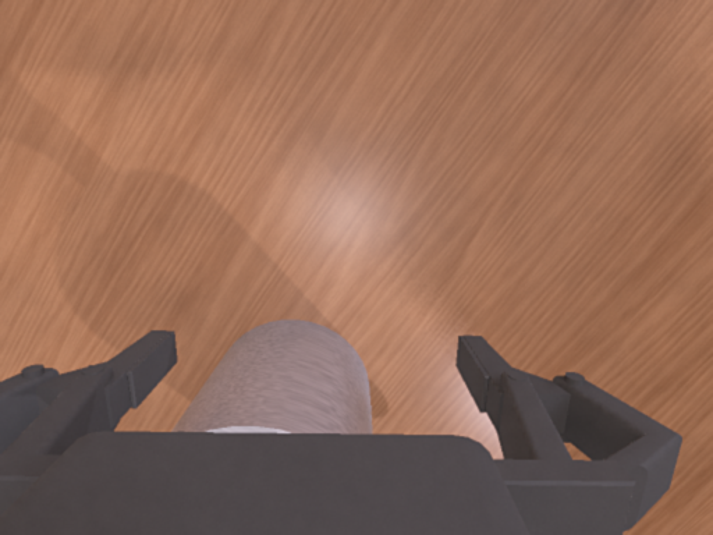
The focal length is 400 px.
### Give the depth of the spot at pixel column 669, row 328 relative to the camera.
Around 7.8 inches.

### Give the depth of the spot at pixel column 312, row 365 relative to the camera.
Around 6.1 inches.

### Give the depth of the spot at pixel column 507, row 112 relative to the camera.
Around 6.8 inches.

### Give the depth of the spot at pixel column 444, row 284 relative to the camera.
Around 7.5 inches.

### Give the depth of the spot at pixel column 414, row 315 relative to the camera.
Around 7.7 inches.

